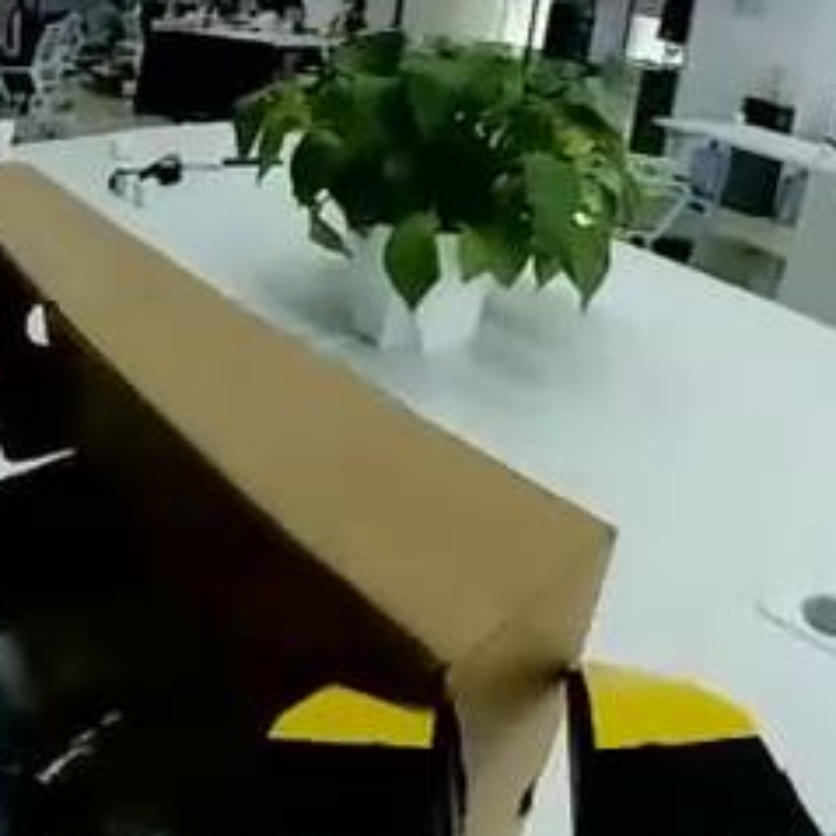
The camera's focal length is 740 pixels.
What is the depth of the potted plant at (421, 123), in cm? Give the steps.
Physical size ≈ 24.0 cm
Edge pixels: (378, 37), (501, 284)
Apparent size = sqrt((501 - 378)^2 + (284 - 37)^2) = 276 px
Depth = focal length * physical size / apparent size = 740 * 24.0 / 276 = 64.3 cm
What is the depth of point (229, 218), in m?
1.00
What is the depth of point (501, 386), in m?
0.67
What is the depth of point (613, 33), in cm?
588.8
